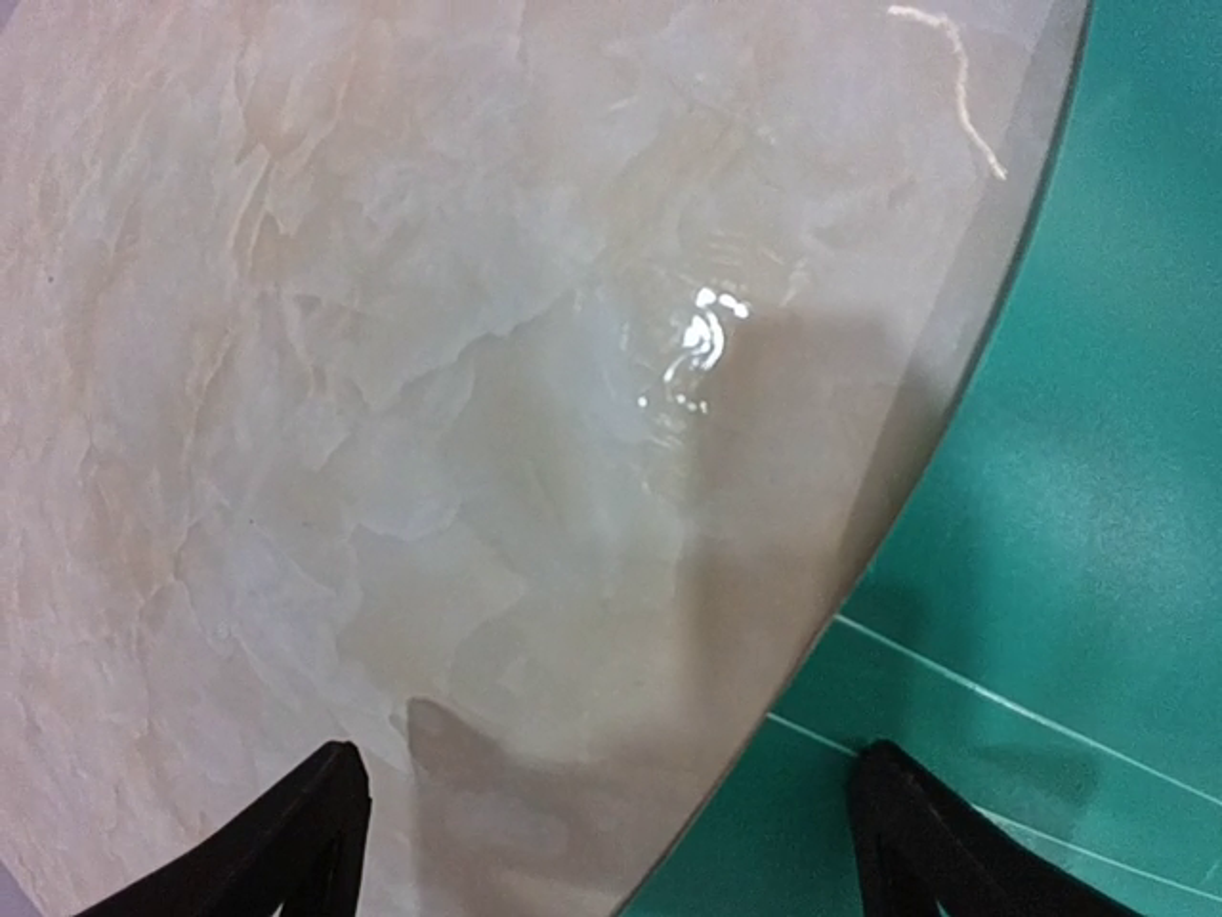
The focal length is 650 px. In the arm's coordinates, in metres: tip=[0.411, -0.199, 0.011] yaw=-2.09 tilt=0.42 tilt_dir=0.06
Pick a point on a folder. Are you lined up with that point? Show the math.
Folder: pixel (1070, 478)
Going straight down, the gripper lands at: (624, 750)
Offset right in the picture ≈ 0.071 m
Offset up in the picture ≈ 0.049 m
Picture right, in the arm's axes = (cos(yaw), sin(yaw)) = (cos(-2.09), sin(-2.09)) = (-0.496, -0.868)
Picture up, in the arm's axes = (-sin(yaw), cos(yaw)) = (0.868, -0.496)
Move = offset right · picture right + offset up · picture up = 0.071 · (-0.496, -0.868) + 0.049 · (0.868, -0.496) = (0.007, -0.086) m
Goal = tip + move = (0.411, -0.199) + (0.007, -0.086) = (0.418, -0.285) m
Length of the move = √(0.007² + (-0.086)²) = 0.086 m
Lined up (within 0.02 m)? 0.086 ≥ 0.02, so no
